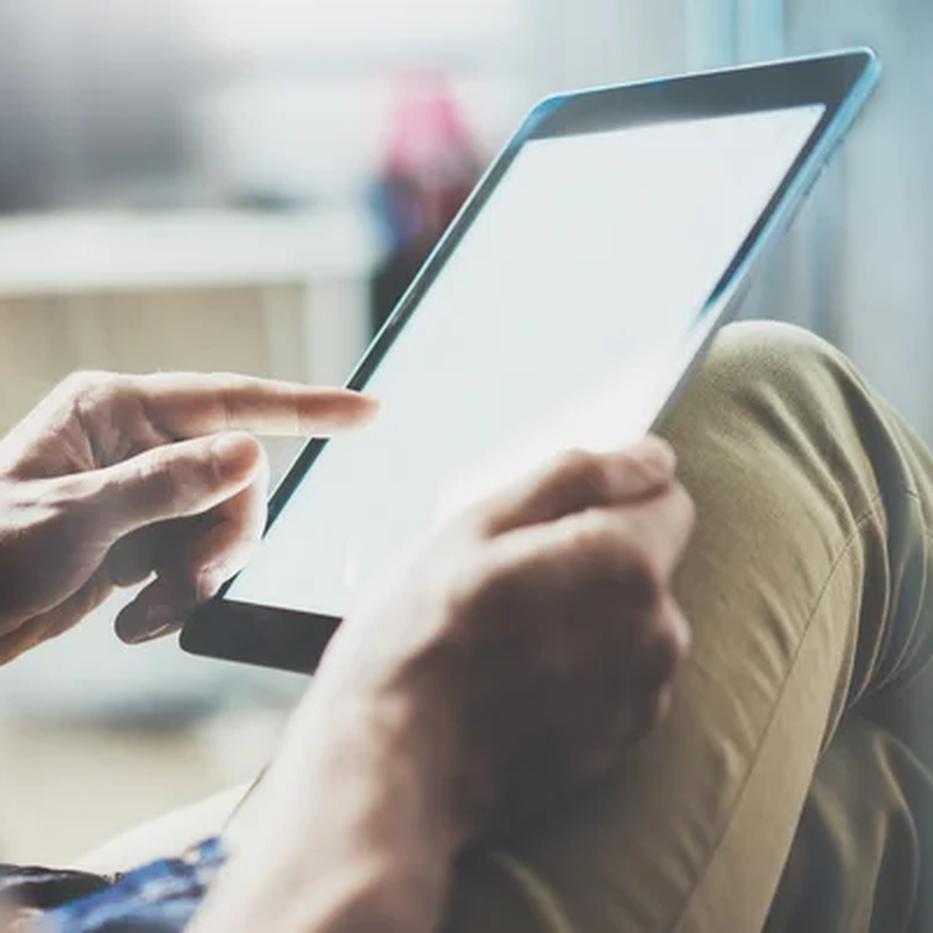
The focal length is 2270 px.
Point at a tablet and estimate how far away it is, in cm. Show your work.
Pixel: (540, 324)
Endpoints: (205, 654), (866, 50)
Apparent span = √((866 - 205)² + (654 - 50)²) = 895 px
True span ≈ 23.0 cm
Distance from the camera = focal length · true span / apparent span = 2270 · 23.0 / 895 = 58.3 cm
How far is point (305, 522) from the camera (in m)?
0.601
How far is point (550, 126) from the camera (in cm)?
62.5
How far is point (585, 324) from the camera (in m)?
0.572
